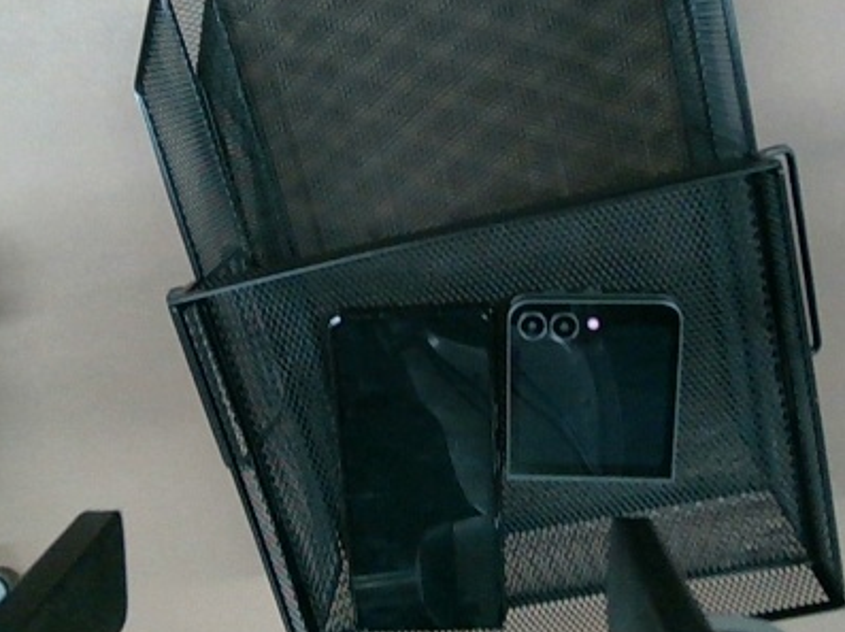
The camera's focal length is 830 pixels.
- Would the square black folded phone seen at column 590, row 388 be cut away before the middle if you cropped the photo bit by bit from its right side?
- yes
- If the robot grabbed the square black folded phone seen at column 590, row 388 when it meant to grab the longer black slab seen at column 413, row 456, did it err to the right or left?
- right
